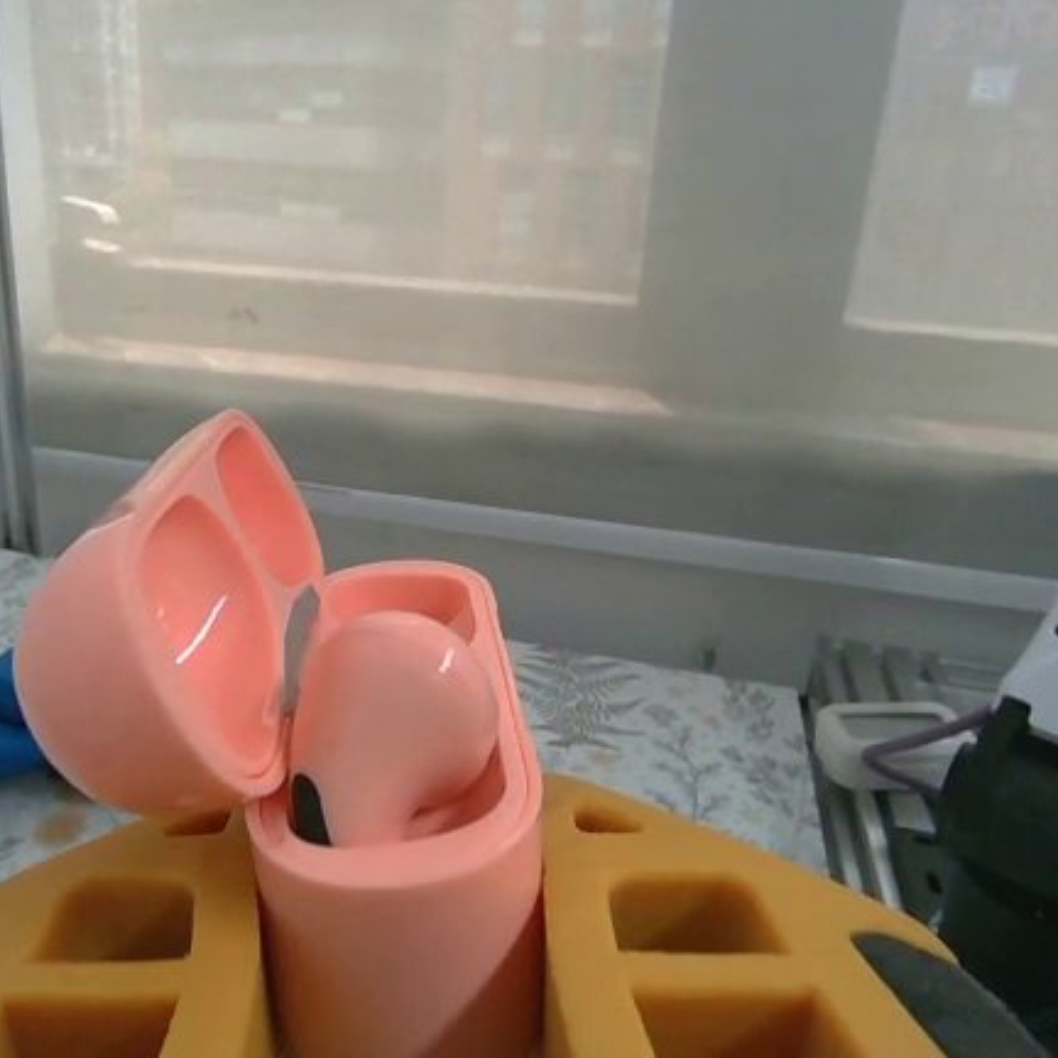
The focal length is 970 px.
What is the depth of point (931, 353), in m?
0.726
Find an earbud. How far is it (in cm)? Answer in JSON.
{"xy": [400, 704], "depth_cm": 6.7}
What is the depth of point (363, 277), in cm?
81.9
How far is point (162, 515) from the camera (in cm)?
7.2
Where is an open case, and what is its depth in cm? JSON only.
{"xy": [395, 912], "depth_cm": 6.0}
